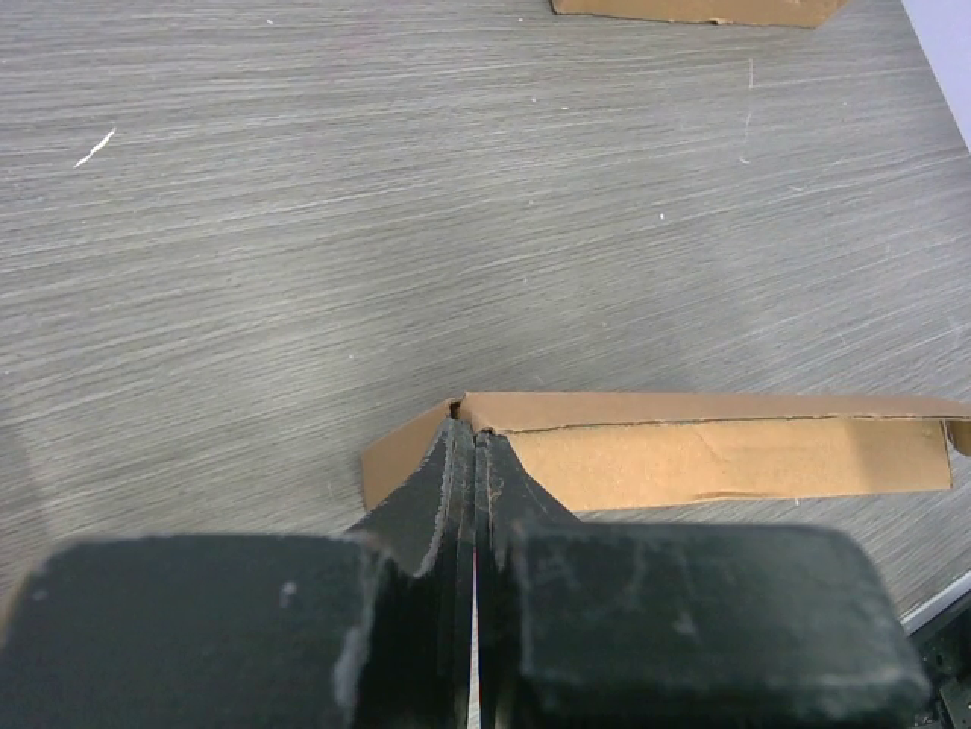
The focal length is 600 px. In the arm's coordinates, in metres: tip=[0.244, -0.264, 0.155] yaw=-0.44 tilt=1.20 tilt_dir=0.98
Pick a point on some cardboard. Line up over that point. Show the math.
Cardboard: at (601, 448)
Going straight down, the gripper lands at: (369, 490)
Gap right in the image ~ 0.040 m
Gap up in the image ~ 0.001 m
Image right, in the arm's axes = (cos(yaw), sin(yaw)) = (cos(-0.44), sin(-0.44)) = (0.905, -0.426)
Image up, in the arm's axes = (-sin(yaw), cos(yaw)) = (0.426, 0.905)
Move = gap right * image right + gap up * image up = 0.040 * (0.905, -0.426) + 0.001 * (0.426, 0.905) = (0.037, -0.016) m
Goal = tip + move = (0.244, -0.264) + (0.037, -0.016) = (0.281, -0.280) m
Distance to move = sqrt(0.037**2 + (-0.016)**2) = 0.040 m
Lined up already (within 0.02 m)? 0.040 >= 0.02, so no
